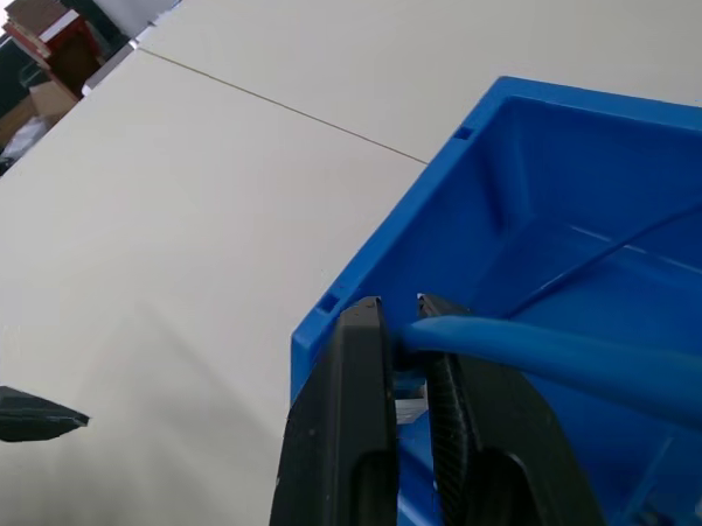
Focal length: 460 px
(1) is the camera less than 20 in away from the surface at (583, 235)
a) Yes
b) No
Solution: a
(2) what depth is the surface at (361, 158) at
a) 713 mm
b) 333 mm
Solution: b
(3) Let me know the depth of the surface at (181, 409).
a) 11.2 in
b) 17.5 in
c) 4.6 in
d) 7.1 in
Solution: a
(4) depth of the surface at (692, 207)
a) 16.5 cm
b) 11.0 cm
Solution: a
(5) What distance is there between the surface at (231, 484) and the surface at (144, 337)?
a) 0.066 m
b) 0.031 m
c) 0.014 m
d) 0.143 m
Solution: d
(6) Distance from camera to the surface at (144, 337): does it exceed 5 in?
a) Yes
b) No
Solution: a
